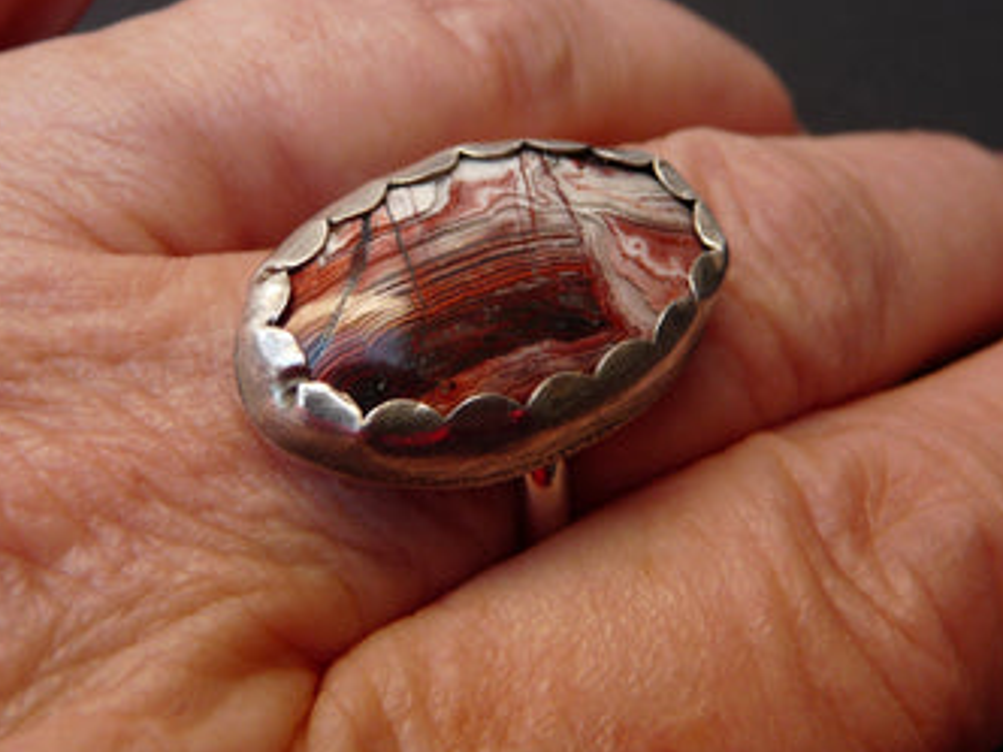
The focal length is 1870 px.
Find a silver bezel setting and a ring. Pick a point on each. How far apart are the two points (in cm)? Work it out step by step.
Silver bezel setting: at (478, 418), depth ~ 10.9 cm
Ring: at (478, 315), depth ~ 11.1 cm
Offset across the image ~ 0.6 cm
Depth offset = 11.1 - 10.9 = 0.2 cm
Distance = sqrt(offset across the image**2 + depth offset**2) = sqrt(0.6**2 + 0.2**2) = 0.6 cm
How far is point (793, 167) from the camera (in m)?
0.143
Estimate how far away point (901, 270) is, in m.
0.144
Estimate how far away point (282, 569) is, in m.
0.115
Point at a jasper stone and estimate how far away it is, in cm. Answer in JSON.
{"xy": [490, 279], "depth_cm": 11.2}
